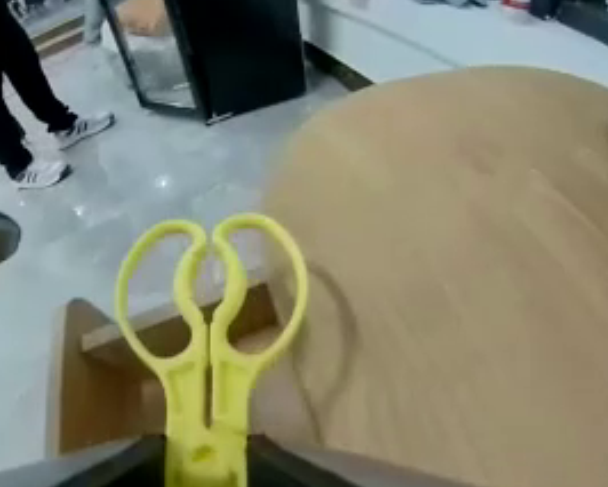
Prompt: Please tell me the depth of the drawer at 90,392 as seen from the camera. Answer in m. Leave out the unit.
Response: 0.217

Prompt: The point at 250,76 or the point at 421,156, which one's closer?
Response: point at 421,156

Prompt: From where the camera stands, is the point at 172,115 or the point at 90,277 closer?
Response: point at 90,277

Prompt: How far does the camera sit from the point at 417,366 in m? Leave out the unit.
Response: 0.161

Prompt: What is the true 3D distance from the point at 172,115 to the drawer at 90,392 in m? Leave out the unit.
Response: 1.285

